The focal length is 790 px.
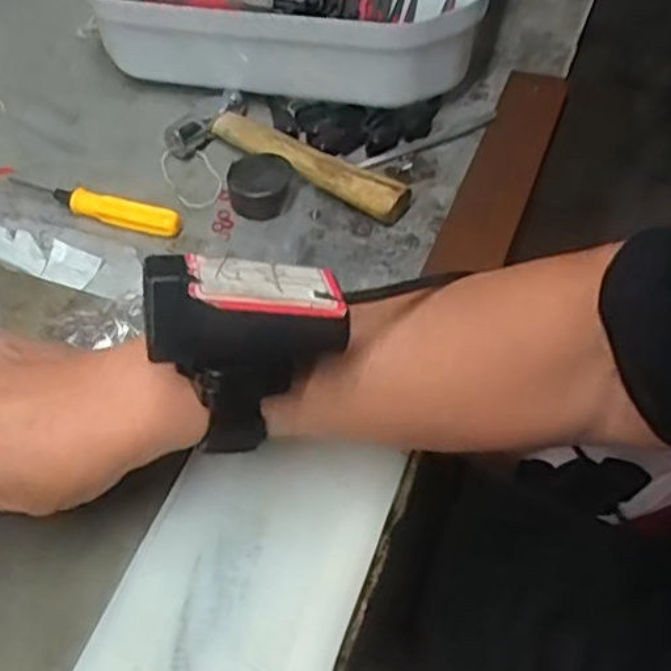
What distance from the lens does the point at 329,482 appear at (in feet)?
1.100

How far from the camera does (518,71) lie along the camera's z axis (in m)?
0.557

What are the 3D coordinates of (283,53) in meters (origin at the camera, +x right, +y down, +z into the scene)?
(-0.033, -0.175, 0.498)

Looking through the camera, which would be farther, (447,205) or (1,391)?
(447,205)

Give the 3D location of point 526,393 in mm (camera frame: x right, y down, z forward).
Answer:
(71, 22, 304)

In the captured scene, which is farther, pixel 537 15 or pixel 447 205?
pixel 537 15

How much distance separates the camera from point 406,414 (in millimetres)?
306

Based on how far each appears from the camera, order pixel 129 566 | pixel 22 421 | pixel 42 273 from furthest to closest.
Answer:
1. pixel 42 273
2. pixel 129 566
3. pixel 22 421

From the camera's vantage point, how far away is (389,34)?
0.468 m

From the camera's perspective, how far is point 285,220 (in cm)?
46.0

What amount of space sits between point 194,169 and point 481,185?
0.579 ft

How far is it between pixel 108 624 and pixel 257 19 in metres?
0.352

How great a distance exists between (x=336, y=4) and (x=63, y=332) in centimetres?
31.4

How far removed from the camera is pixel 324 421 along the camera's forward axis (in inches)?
12.13

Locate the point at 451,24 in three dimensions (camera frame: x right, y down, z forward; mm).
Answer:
(66, -180, 476)

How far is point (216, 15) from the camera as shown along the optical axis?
48.1 cm

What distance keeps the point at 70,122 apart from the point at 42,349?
27.5cm

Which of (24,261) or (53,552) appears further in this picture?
(24,261)

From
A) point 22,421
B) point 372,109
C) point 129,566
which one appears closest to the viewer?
point 22,421

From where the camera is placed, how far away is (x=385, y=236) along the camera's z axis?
0.460 meters

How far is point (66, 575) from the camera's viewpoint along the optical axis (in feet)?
1.058

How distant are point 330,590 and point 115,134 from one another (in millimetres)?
351

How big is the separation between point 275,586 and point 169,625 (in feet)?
0.151
